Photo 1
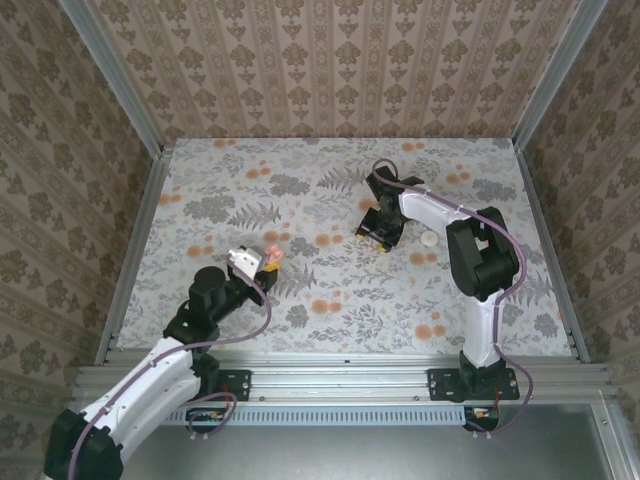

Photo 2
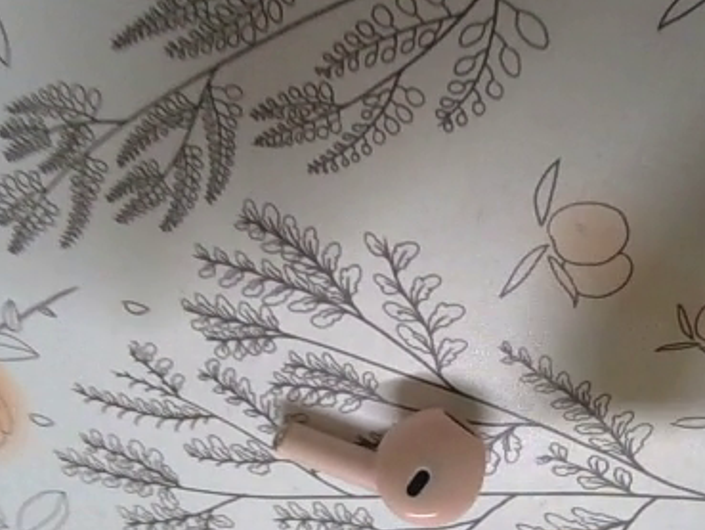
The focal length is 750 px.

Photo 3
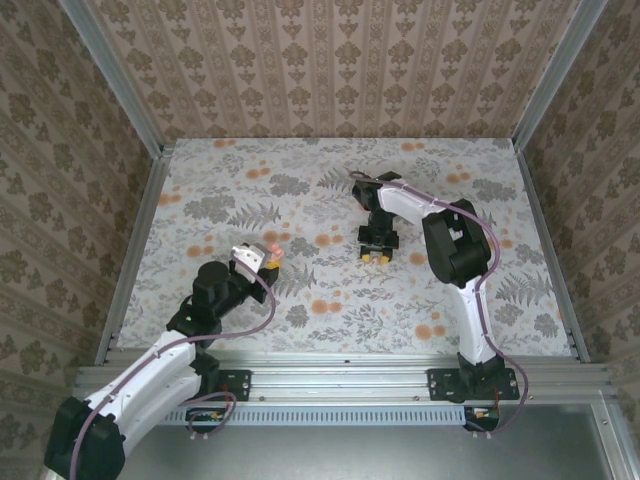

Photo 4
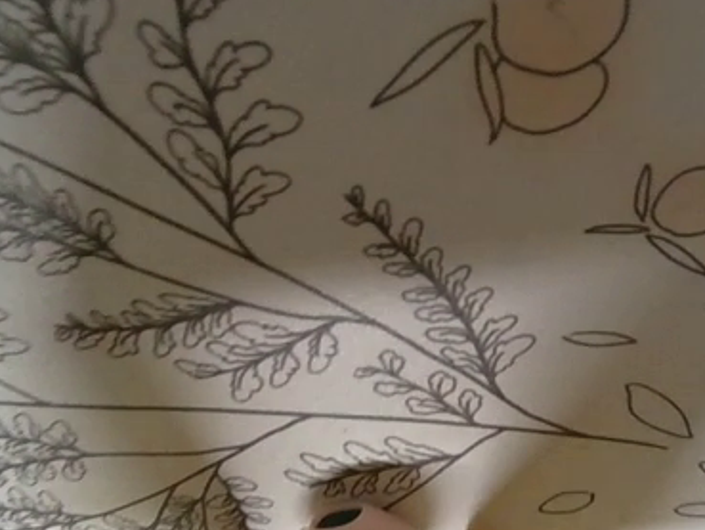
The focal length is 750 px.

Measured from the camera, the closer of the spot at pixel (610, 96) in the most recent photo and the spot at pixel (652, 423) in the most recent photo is the spot at pixel (610, 96) in the most recent photo.
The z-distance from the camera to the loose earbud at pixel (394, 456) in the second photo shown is 110 millimetres.
